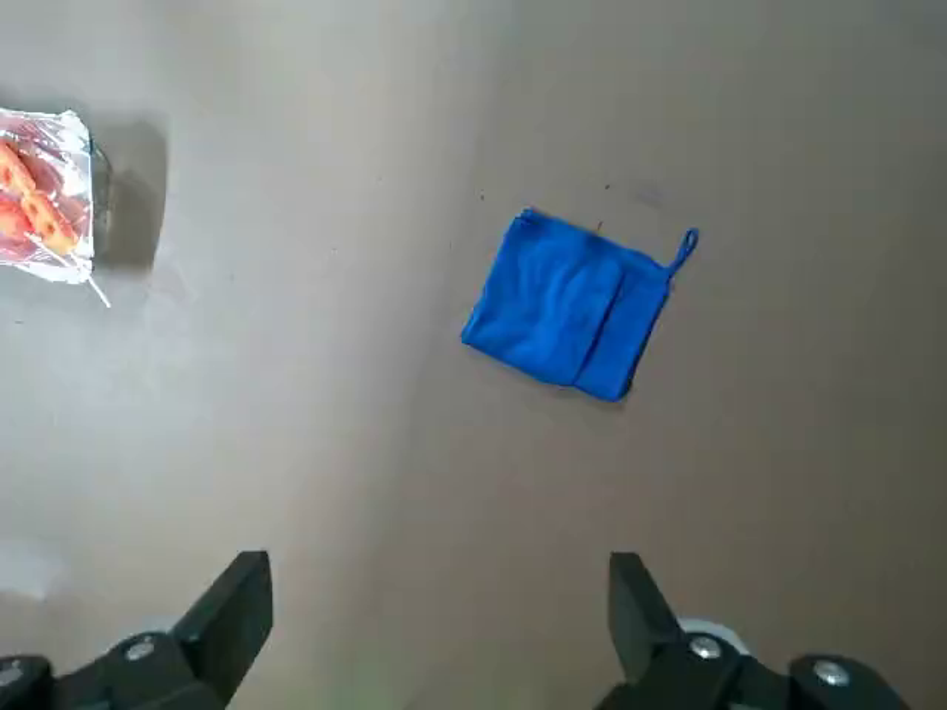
Alignment to the dishcloth at (x=571, y=303), two components please: lateral and vertical. A rough figure will do.
102 mm right, 59 mm up
How much farther forward along the gripper's axis is the dishcloth at (x=571, y=303) than the fingertips? A rough figure will do.
419 mm
